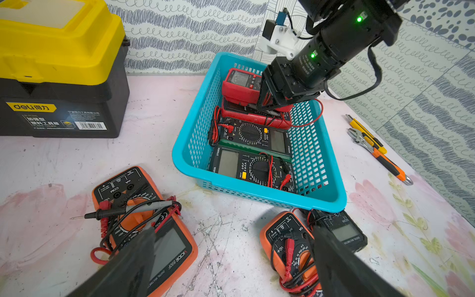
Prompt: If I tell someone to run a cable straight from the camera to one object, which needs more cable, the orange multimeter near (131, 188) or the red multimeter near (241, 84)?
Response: the red multimeter

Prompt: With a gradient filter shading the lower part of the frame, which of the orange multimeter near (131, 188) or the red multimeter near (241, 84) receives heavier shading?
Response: the orange multimeter

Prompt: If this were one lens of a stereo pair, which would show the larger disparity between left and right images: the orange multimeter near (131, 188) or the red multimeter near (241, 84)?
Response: the orange multimeter

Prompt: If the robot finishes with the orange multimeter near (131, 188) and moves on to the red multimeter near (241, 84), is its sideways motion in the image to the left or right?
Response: right

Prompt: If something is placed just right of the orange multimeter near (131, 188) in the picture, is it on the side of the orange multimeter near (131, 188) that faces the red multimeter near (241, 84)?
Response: yes

